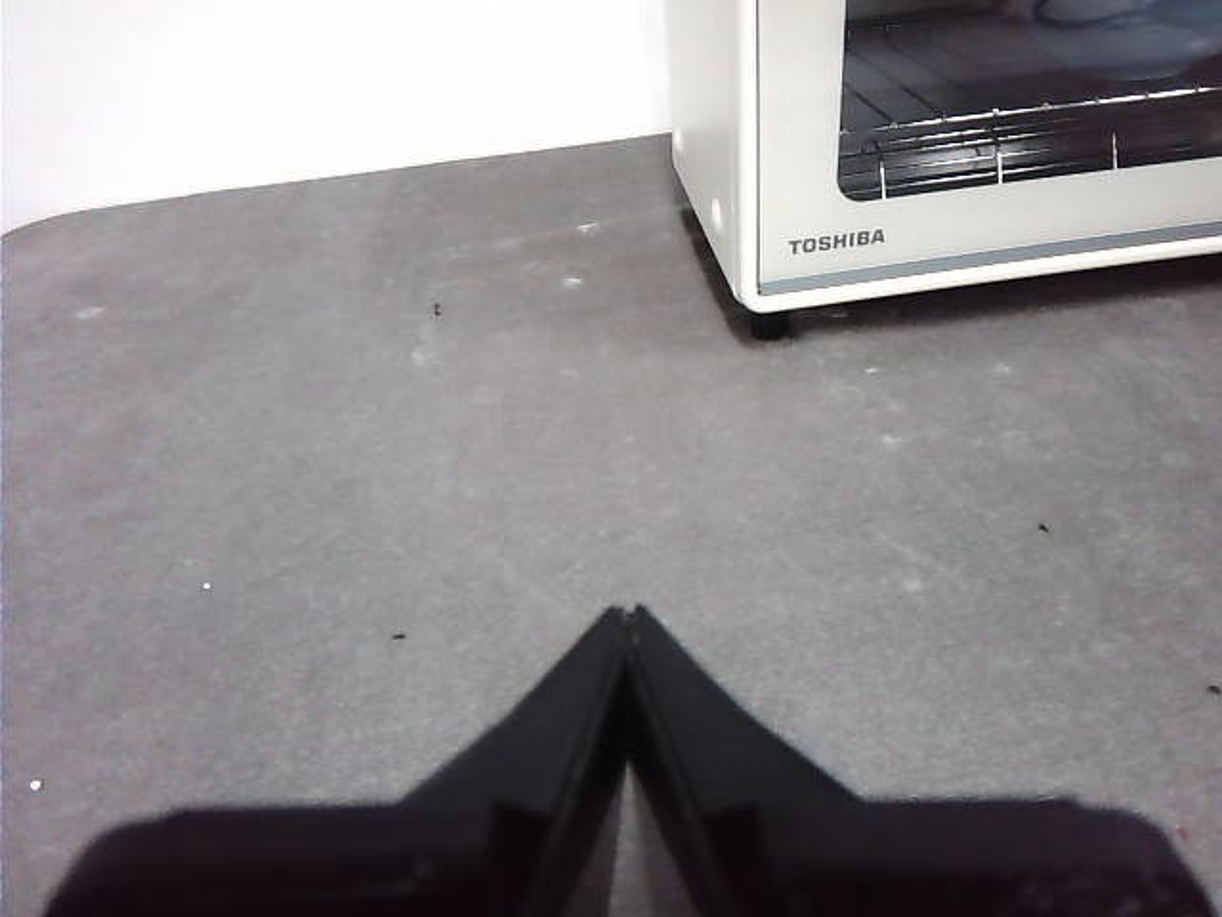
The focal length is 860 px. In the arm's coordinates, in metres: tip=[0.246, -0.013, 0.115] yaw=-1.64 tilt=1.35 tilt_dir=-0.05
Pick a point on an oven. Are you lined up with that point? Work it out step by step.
Oven: pixel (955, 144)
Going straight down, the gripper lands: below the picture
Offset right in the picture ~ 0.133 m
Offset up in the picture ~ 0.277 m
Picture right, in the arm's axes = (cos(yaw), sin(yaw)) = (cos(-1.64), sin(-1.64)) = (-0.069, -0.998)
Picture up, in the arm's axes = (-sin(yaw), cos(yaw)) = (0.998, -0.069)
Move = offset right * picture right + offset up * picture up = 0.133 * (-0.069, -0.998) + 0.277 * (0.998, -0.069) = (0.267, -0.152) m
New position = tip + move = (0.246, -0.013) + (0.267, -0.152) = (0.513, -0.165) m
Length of the move = sqrt(0.267**2 + (-0.152)**2) = 0.307 m
Lined up (within 0.02 m)? 0.307 >= 0.02, so no
